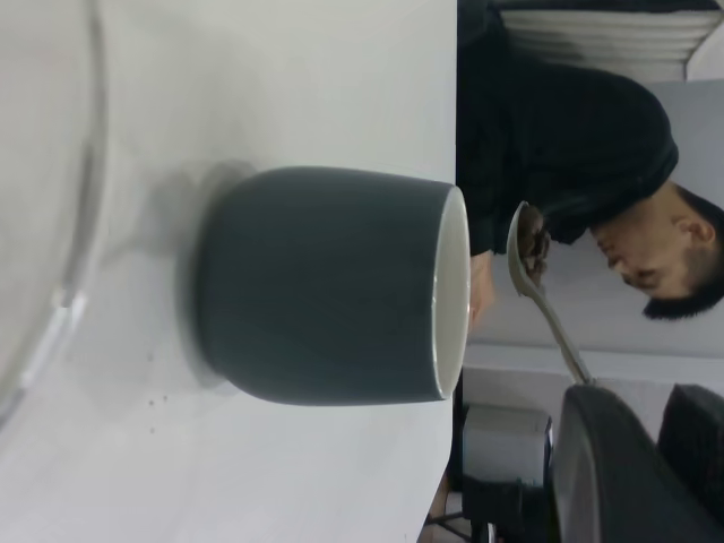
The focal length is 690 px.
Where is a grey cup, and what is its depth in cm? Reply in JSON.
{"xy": [328, 283], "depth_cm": 22.8}
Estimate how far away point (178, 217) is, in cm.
23.8
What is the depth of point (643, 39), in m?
1.136
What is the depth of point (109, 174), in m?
0.203
